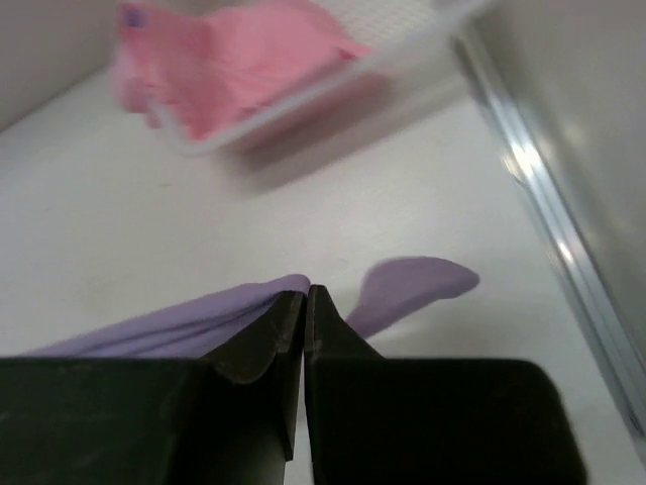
(1) I want to know how far the surface at (x=425, y=41) is from the metal rail seen at (x=550, y=223). [inches] Roughly is fine. Tell me briefly.
Solution: My estimate is 9 inches.
(2) what is distance of the metal rail seen at (x=550, y=223) to the camera
[inches] Roughly is fine. Tell me briefly.
Solution: It's roughly 15 inches from the lens.
(3) Okay, how far behind the surface at (x=509, y=112) does the surface at (x=62, y=63) sit? [inches] Roughly is fine. Tell me briefly.
Solution: It's 5 inches farther away.
(4) The surface at (x=426, y=208) — depth? [inches] Roughly is fine. Tell me briefly.
Solution: 16 inches or so.
(5) Please give distance of the surface at (x=509, y=112) from the surface at (x=62, y=63). [inches] Roughly is fine. Tell me briefly.
Solution: Roughly 23 inches in a straight line.
(6) How far away does the surface at (x=586, y=270) sit from the point where this was shot? [inches] Roughly is fine. Tell me briefly.
Solution: It's about 14 inches away.
(7) At what distance from the camera does the surface at (x=425, y=41) appear? [inches] Roughly is fine. Tell me briefly.
Solution: The surface at (x=425, y=41) sits about 17 inches away.
